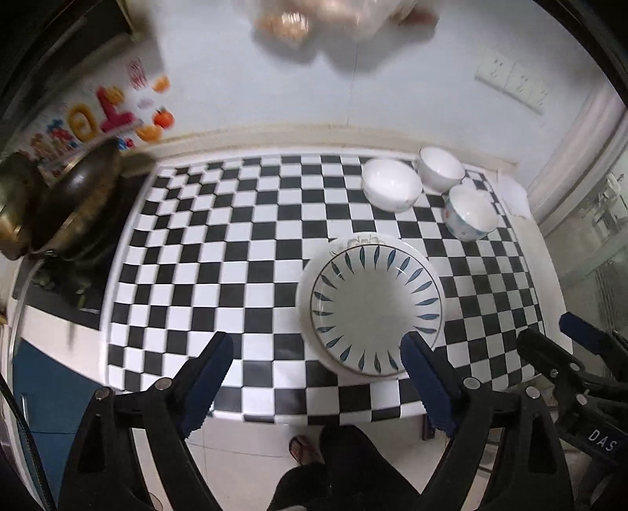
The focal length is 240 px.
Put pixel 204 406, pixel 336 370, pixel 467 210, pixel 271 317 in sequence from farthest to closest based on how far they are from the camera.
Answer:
pixel 467 210 → pixel 271 317 → pixel 336 370 → pixel 204 406

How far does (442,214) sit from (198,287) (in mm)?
461

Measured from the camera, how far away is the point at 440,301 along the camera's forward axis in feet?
0.952

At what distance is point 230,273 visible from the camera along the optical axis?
35.4 cm

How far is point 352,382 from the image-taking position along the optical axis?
11.32 inches

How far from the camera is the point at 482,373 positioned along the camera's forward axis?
11.26 inches

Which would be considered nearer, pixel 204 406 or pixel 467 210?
pixel 204 406

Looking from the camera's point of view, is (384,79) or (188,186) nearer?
(384,79)

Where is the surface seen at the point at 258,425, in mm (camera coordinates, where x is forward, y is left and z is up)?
(855, 249, -693)

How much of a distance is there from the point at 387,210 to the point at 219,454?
45.95 inches

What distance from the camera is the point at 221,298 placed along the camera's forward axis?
335mm

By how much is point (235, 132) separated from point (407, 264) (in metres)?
0.458

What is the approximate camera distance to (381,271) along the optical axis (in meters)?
0.331

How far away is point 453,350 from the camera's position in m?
0.306

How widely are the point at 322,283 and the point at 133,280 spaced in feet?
1.094

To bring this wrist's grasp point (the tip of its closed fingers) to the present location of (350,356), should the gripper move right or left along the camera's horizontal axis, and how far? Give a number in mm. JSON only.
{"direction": "right", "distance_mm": 43}

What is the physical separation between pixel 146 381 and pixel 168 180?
1.371ft

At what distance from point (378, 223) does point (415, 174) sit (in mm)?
119

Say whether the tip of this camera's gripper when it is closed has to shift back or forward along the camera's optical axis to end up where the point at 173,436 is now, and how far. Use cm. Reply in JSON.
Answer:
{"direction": "back", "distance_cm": 8.5}

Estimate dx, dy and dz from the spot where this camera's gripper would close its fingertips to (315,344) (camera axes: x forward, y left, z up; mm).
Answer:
(139, -1, -57)

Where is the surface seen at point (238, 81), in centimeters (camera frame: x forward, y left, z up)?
(35.9, 15.4, 36.9)

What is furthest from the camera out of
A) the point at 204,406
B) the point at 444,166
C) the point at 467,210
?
the point at 444,166

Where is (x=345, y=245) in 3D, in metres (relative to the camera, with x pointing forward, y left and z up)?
(0.325, -0.041, 0.028)

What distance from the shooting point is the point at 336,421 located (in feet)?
0.862

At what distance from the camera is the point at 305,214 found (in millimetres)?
408

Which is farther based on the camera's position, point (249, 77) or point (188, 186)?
point (188, 186)

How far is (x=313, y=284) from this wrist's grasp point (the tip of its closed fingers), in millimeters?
168
